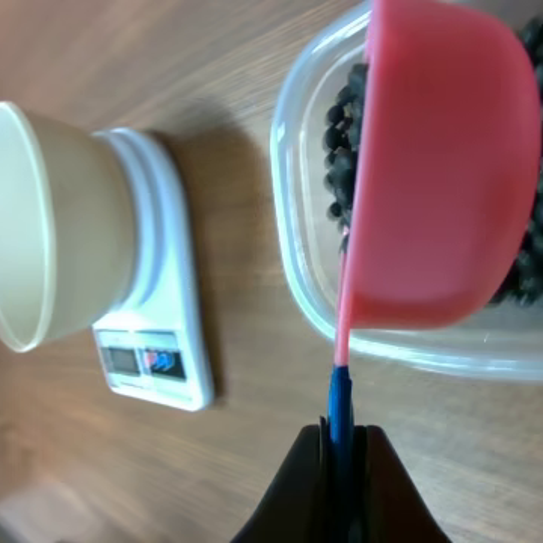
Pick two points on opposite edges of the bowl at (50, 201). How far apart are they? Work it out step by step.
Physical size ≈ 13.8 cm
Opposite edges: (52, 119), (52, 338)
Apparent size = 338 − 119 = 219 px
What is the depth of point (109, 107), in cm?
43.6
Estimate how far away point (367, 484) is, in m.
0.07
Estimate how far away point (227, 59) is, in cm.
31.9
